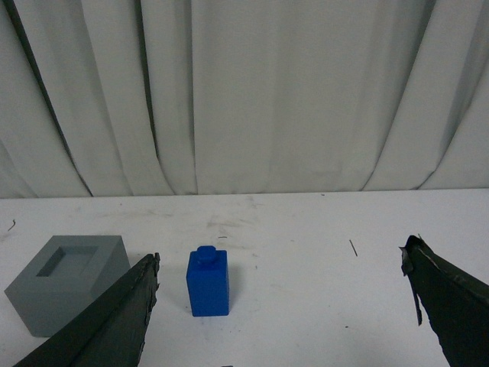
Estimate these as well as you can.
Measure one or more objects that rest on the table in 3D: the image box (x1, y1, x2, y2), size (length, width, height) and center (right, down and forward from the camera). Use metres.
- blue block: [186, 245, 229, 317]; [0.046, 0.029, 0.088]; [-0.041, 0.122, 0.361] m

